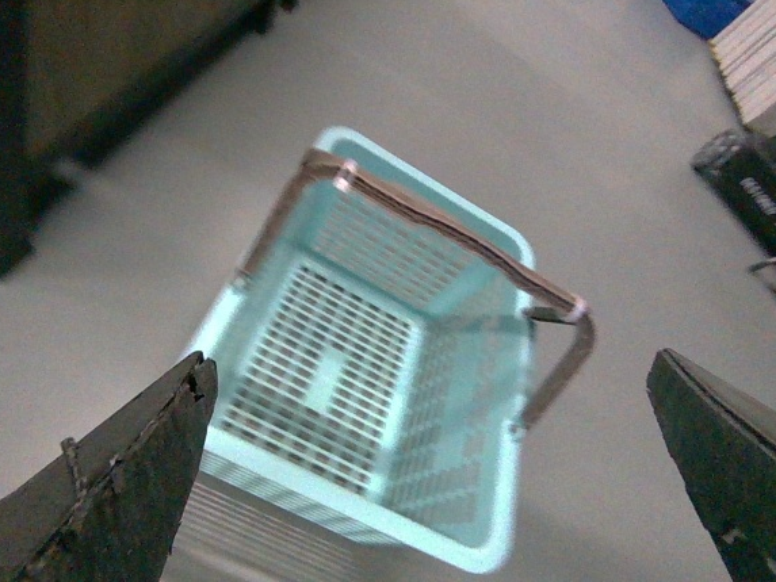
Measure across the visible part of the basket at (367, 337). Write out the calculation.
Real span ≈ 28.8 cm
Edge pixels: (233, 281), (535, 419)
Apparent span = √((535 − 233)² + (419 − 281)²) = 332 px
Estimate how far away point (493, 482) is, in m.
0.47
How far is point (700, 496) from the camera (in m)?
0.09
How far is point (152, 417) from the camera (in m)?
0.08
